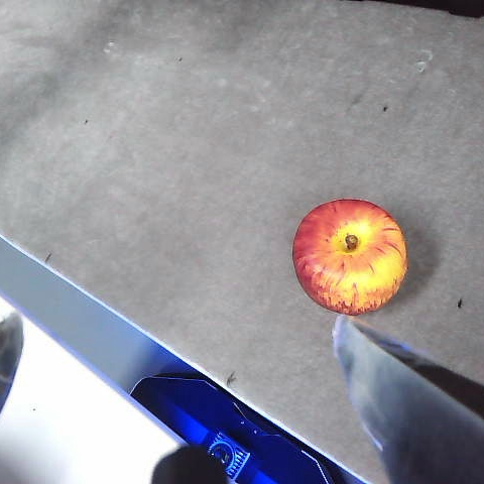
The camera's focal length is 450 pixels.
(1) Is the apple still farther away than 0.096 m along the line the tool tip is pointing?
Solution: Yes
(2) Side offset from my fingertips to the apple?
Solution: Right 0.103 m
